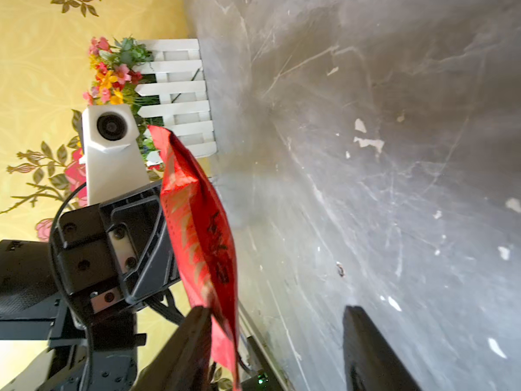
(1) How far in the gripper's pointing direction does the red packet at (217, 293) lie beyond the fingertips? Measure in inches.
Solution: roughly 0.3 inches
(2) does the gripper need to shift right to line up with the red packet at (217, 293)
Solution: nope
